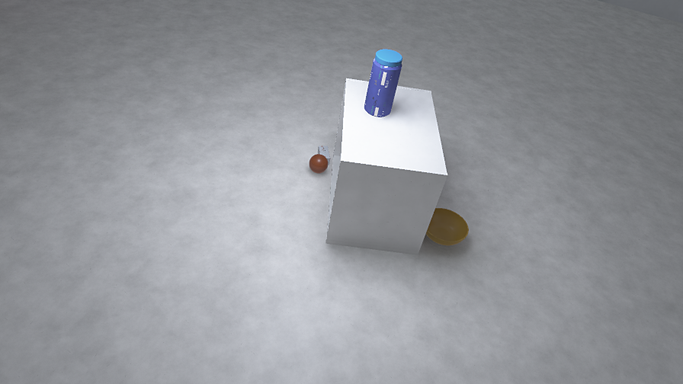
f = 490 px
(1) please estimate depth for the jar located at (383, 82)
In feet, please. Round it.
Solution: About 4 ft from the camera.
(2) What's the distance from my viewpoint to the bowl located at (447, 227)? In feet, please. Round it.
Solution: I'd estimate 4 ft.
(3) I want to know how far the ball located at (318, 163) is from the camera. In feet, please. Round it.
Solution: It's 5 ft away.
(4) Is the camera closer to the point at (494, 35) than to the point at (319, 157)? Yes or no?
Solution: no
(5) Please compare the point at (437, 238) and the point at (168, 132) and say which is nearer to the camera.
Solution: The point at (437, 238) is the nearer one.
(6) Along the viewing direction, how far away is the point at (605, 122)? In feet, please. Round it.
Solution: The point at (605, 122) sits about 6 ft away.
